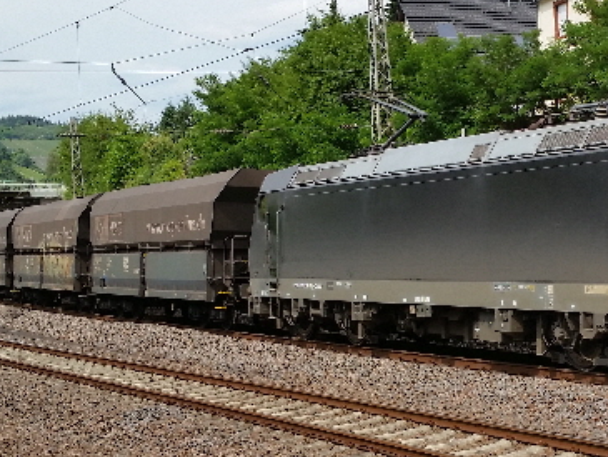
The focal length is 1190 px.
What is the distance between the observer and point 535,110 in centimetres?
3542

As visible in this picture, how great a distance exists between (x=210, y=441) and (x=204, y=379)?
4.73m

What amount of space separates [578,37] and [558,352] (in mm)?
19018

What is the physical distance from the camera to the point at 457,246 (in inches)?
723

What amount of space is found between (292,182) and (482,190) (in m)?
7.06

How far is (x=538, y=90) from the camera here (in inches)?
1386

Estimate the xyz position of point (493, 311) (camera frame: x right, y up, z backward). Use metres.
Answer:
(2.93, -1.27, -18.12)

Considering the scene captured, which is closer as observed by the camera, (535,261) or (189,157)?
(535,261)

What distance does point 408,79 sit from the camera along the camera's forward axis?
40.9 metres

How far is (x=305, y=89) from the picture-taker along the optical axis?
48.5 m

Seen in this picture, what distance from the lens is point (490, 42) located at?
127 feet

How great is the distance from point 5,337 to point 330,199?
11143 millimetres

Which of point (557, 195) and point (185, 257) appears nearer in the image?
point (557, 195)

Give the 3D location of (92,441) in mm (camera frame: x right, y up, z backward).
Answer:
(-2382, -2419, -13865)

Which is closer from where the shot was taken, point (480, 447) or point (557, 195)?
point (480, 447)

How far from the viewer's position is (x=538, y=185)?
648 inches

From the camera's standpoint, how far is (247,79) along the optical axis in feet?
181

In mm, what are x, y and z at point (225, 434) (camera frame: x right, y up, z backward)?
(-863, -2313, -13513)

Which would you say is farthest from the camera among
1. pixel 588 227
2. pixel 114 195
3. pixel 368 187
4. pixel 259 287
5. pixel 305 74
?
pixel 305 74

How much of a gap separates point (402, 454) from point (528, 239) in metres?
6.06

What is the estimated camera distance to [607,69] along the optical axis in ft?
104

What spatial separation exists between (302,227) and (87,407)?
27.2ft

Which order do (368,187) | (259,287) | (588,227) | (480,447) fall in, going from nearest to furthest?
(480,447)
(588,227)
(368,187)
(259,287)
